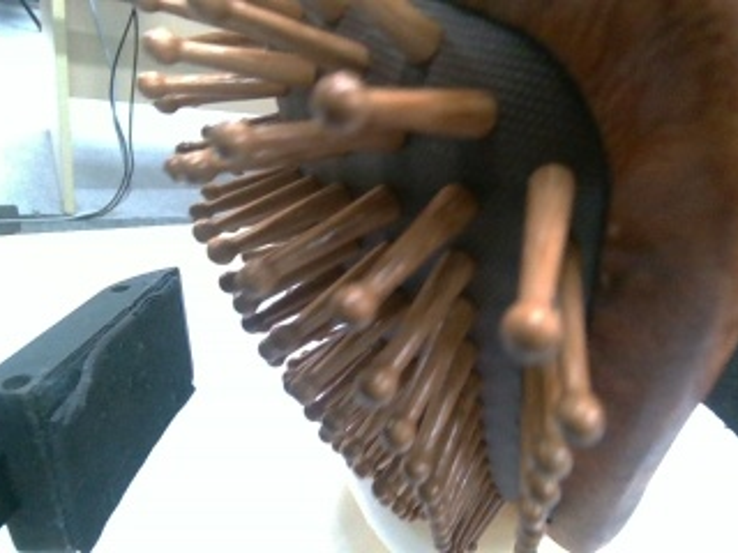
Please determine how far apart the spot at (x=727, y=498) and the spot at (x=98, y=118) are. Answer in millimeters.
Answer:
1499 millimetres
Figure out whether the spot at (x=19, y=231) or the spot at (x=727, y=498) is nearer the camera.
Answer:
The spot at (x=727, y=498)
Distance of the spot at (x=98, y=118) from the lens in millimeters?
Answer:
1331 millimetres
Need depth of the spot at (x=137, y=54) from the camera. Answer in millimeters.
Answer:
1220 millimetres
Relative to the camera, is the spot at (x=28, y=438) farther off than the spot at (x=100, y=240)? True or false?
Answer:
False
